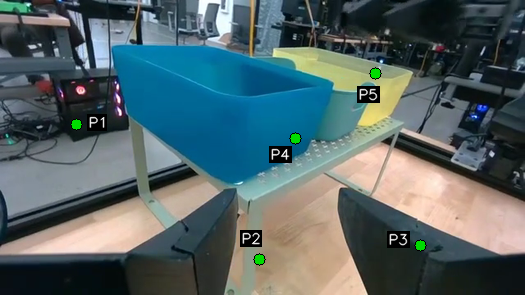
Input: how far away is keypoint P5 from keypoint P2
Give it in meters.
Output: about 0.332 meters
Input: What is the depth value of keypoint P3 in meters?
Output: about 0.061 meters
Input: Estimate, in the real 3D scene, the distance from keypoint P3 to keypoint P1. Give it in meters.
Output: about 2.480 meters
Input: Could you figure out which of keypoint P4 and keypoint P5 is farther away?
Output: keypoint P5
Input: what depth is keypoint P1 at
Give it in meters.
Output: about 2.033 meters
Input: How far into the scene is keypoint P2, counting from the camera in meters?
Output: about 0.308 meters
